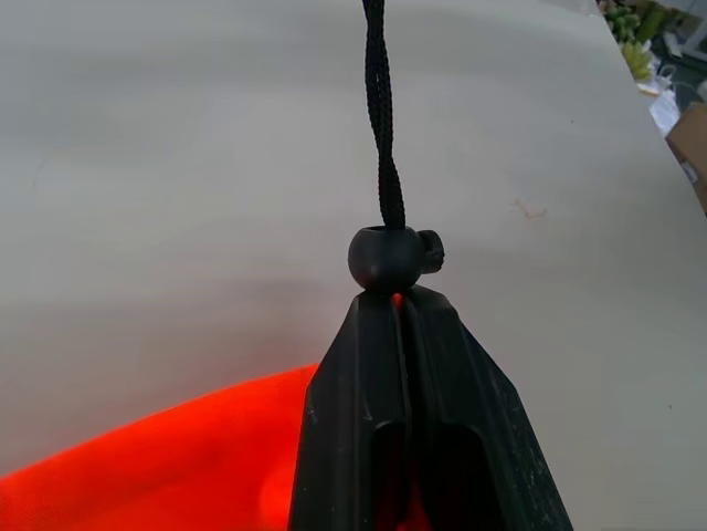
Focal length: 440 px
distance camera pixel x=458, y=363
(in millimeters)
69 millimeters.
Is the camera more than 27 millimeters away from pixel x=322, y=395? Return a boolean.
True
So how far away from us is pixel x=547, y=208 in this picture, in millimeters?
218 millimeters.
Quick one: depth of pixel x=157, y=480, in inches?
4.1 inches.
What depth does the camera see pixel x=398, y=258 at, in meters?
0.089 meters.
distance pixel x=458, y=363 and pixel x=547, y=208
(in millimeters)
175 millimeters.
